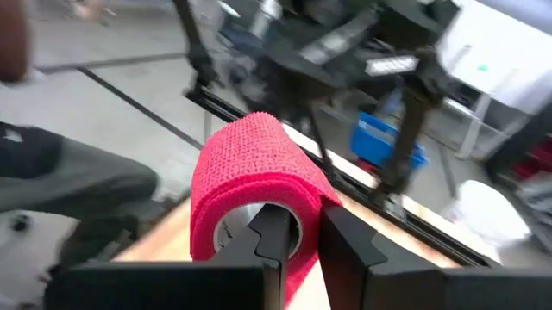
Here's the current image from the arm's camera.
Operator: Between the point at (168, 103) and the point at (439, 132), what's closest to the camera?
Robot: The point at (168, 103)
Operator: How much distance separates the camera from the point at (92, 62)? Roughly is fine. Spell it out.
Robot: Two hundred thirty-five centimetres
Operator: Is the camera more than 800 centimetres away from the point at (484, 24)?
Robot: Nope
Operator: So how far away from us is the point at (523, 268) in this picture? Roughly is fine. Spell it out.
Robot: Two hundred forty-one centimetres
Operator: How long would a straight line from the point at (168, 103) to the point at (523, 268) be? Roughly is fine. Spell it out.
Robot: Three hundred thirty-seven centimetres
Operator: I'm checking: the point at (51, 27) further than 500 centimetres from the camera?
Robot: Nope
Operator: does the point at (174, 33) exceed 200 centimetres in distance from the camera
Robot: Yep
